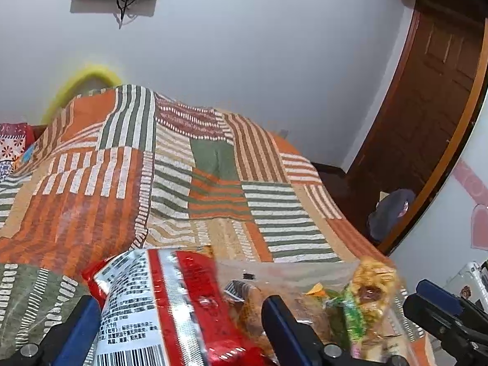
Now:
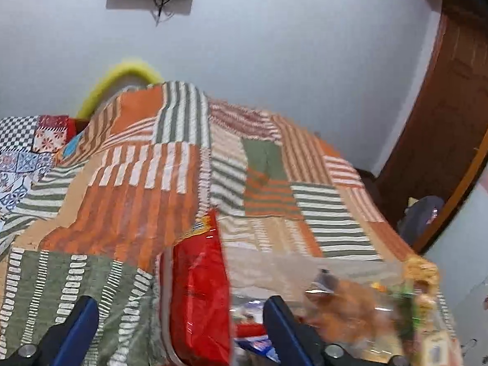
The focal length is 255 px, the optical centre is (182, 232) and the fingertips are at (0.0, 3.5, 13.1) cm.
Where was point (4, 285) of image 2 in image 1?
out of view
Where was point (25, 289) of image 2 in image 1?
out of view
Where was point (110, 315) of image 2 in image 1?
[35, 321]
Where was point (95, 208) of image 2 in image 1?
[36, 217]
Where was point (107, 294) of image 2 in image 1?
[33, 301]
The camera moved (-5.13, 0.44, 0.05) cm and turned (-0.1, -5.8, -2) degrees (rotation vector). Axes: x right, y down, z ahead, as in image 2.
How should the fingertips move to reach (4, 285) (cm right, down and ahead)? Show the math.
Same point in image 1: out of view, so can't triangulate
Estimated depth ≈ 20.4 cm
Right of the camera ≈ -17.7 cm
Down from the camera ≈ 5.3 cm
Offset = (right, down, depth) − fingertips = (-17.7, 5.3, 20.4) − (0.0, 3.5, 13.1) = (-17.7, 1.8, 7.3) cm
Between the fingers? no
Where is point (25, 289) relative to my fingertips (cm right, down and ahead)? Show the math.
Same point in image 1: out of view, so can't triangulate
Estimated depth ≈ 20.5 cm
Right of the camera ≈ -15.0 cm
Down from the camera ≈ 5.5 cm
Offset = (right, down, depth) − fingertips = (-15.0, 5.5, 20.5) − (0.0, 3.5, 13.1) = (-15.0, 2.0, 7.4) cm
Between the fingers? no
